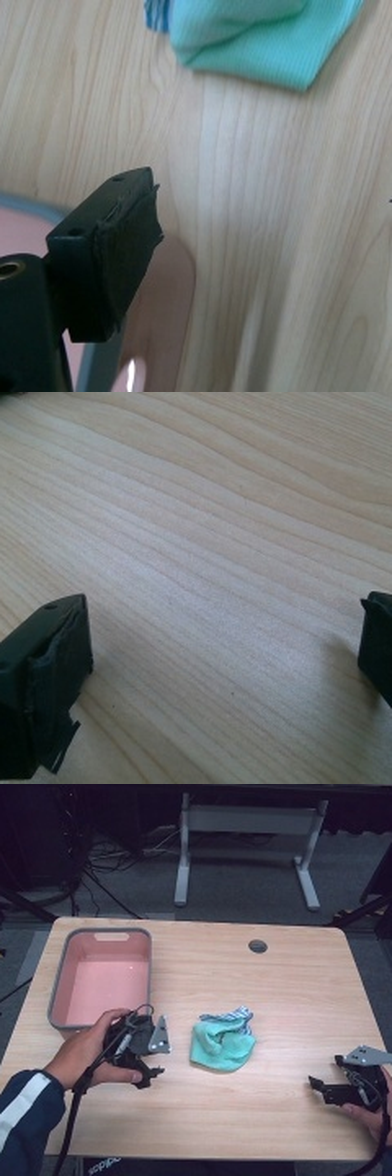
- How far from the camera would you say the cloth @ x=260, y=38 is, in meters?
- 0.193 meters.
- How far is the spot at x=186, y=209 from where the picture was taken, in meters?
- 0.216 meters.
- depth check: the spot at x=72, y=92 beyond the spot at x=276, y=85?
- Yes.
- For this image, determine the depth of the spot at x=286, y=281. (Unit: meters)
- 0.185 meters.
- How far away from the viewer does the spot at x=347, y=64 sit, in meters?
- 0.180 meters.
- How far is the spot at x=294, y=227 located from the cloth @ x=260, y=38, in meters?
- 0.106 meters.
